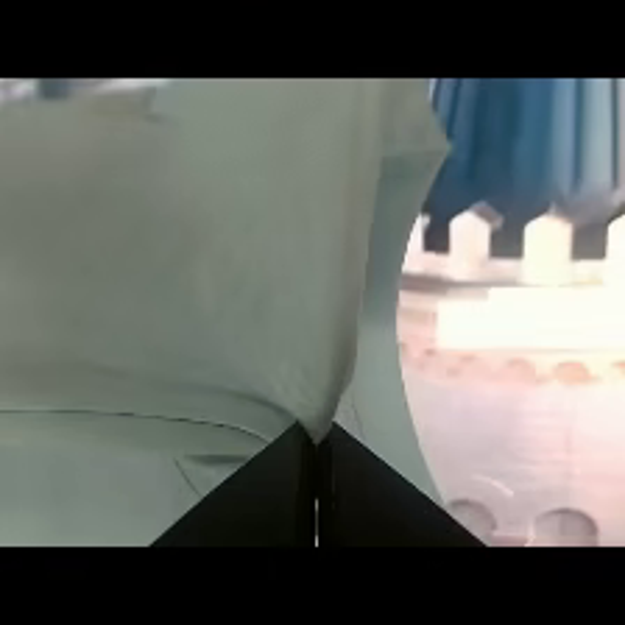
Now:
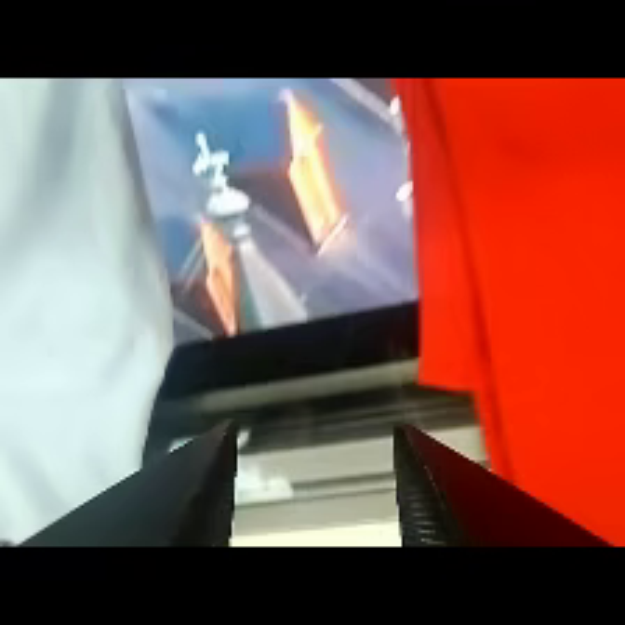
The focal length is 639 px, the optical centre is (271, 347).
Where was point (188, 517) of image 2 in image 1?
on the gripper
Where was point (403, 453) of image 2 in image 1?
on the gripper
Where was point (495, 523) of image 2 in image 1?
on the gripper
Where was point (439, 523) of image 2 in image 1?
on the gripper
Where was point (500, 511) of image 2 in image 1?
on the gripper
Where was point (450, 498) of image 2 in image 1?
on the gripper
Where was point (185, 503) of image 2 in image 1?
on the gripper
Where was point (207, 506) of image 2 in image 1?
on the gripper
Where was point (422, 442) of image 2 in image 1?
on the gripper
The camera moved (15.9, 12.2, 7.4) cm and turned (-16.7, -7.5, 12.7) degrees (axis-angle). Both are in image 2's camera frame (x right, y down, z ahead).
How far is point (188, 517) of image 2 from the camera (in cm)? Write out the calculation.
In image 1: it moves with the camera, so can't triangulate
Estimated depth: about 12.1 cm
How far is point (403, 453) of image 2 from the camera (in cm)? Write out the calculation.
In image 1: it moves with the camera, so can't triangulate
Estimated depth: about 15.3 cm
